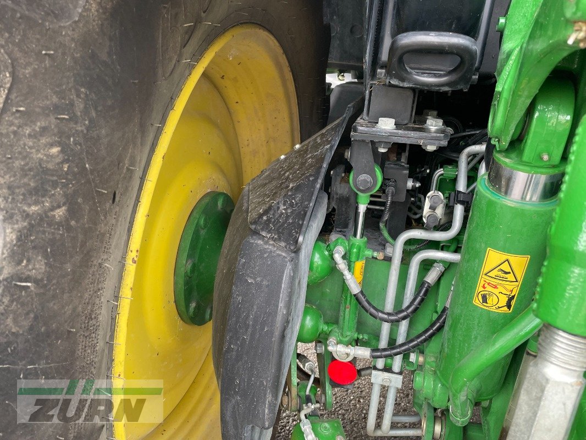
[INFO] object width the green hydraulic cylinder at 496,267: 117 mm.
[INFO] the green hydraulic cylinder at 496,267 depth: 1106 mm.
